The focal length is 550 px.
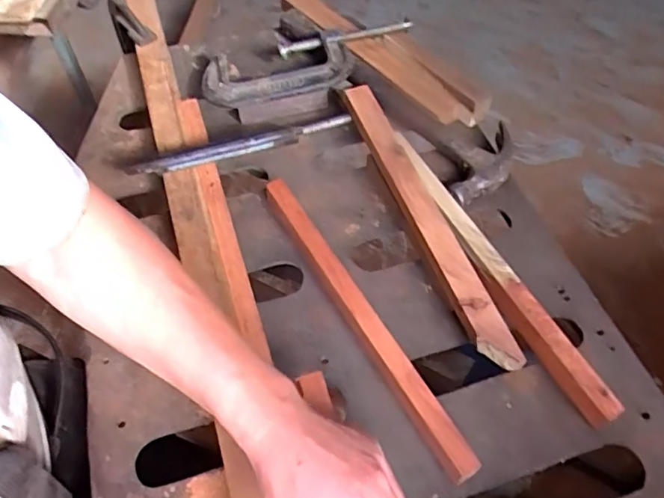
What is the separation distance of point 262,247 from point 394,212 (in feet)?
0.50

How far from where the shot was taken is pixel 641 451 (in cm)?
47.7

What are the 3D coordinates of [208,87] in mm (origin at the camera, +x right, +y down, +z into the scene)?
(-158, -206, 698)

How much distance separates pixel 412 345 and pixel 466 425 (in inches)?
3.46

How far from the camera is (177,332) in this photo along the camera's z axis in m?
0.38

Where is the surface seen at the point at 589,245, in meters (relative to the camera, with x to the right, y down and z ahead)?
(0.746, -0.010, 1.579)

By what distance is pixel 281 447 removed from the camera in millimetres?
357

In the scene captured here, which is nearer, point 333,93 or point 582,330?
point 582,330

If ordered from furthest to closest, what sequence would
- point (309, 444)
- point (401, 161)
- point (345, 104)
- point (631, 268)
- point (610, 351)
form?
point (631, 268), point (345, 104), point (401, 161), point (610, 351), point (309, 444)

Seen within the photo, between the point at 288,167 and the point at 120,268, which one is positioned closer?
the point at 120,268

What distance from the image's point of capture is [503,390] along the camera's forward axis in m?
0.51

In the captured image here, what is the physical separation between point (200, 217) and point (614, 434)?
444 millimetres

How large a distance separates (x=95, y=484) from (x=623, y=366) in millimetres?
494

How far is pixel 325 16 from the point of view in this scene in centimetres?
79.6

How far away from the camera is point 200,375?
0.37 m

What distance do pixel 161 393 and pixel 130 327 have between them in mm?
154

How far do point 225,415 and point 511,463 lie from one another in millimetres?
265

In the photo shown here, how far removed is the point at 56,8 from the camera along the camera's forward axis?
3.282 feet

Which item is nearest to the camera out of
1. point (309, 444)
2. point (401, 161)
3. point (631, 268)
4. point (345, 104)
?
point (309, 444)

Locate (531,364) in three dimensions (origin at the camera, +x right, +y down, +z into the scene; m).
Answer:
(0.190, 0.110, 0.519)

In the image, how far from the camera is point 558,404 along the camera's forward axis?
0.50 m

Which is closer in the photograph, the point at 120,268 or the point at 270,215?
the point at 120,268

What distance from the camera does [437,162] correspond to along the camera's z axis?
676 millimetres
